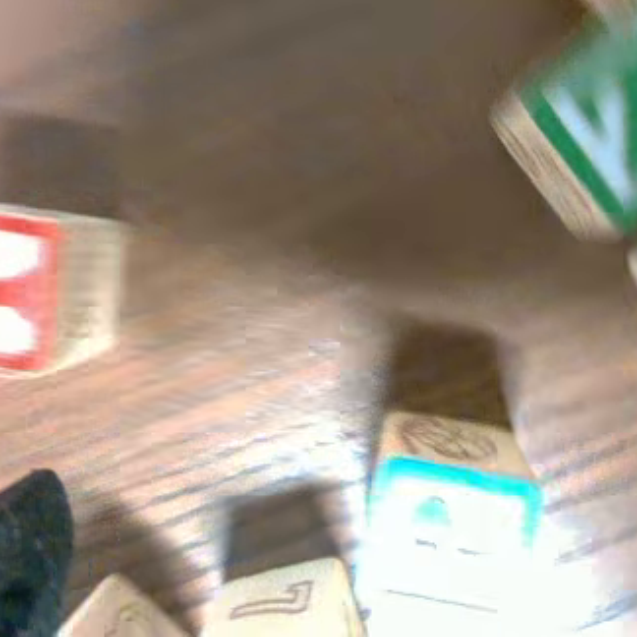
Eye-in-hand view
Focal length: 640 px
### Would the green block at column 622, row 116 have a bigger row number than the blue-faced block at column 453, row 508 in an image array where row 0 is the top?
no

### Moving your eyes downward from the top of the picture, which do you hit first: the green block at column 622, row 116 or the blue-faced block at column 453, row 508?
the green block

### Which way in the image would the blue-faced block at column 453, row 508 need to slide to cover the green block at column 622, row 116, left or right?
right

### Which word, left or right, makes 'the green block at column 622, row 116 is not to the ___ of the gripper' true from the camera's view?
left

